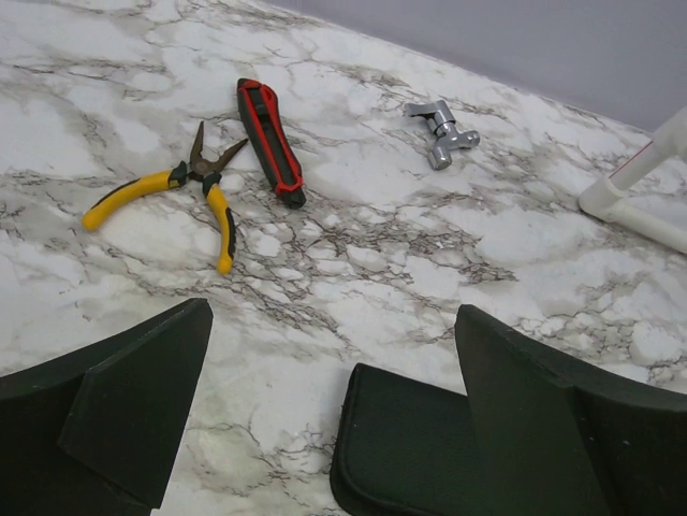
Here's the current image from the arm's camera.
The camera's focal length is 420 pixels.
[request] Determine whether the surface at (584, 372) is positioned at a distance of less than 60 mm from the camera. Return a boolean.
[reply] false
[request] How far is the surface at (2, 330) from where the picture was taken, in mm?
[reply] 273 mm
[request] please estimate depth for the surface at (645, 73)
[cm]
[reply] 60.0 cm
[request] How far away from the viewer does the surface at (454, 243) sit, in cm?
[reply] 42.9 cm
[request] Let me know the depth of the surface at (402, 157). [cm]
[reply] 46.6 cm
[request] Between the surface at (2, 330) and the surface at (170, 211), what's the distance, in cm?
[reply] 14.0 cm
